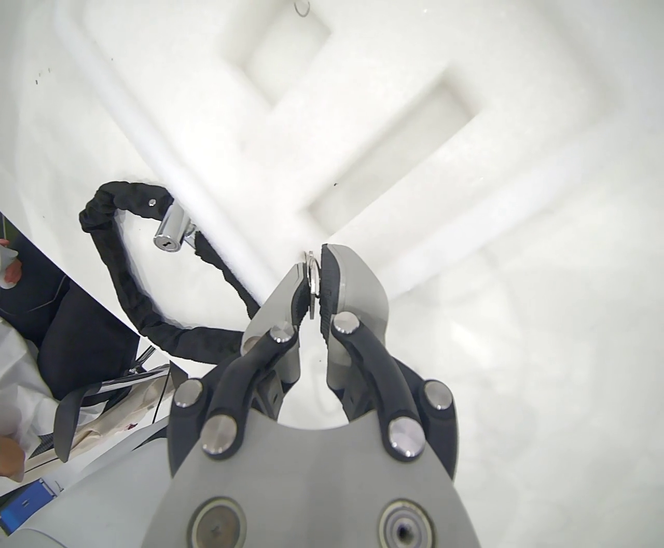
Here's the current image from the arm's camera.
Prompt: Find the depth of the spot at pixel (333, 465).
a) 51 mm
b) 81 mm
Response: a) 51 mm

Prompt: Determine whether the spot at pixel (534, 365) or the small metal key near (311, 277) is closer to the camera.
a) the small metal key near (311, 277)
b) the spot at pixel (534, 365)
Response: a) the small metal key near (311, 277)

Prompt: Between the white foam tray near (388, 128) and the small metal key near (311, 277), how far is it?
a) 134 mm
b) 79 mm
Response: b) 79 mm

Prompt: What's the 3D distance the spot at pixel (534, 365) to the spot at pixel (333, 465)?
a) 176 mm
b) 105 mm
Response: a) 176 mm

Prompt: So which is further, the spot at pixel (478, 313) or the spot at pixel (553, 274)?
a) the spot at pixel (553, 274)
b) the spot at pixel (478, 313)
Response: b) the spot at pixel (478, 313)

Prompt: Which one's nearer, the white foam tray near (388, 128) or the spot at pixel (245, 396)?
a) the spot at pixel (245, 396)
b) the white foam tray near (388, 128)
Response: a) the spot at pixel (245, 396)

